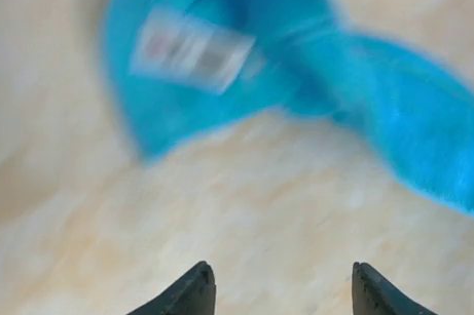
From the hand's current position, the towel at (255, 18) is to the left.
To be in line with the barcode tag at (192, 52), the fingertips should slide 4.6 cm left.
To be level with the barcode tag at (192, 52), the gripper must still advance 12.9 cm.
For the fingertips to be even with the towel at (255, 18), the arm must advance 15.1 cm.
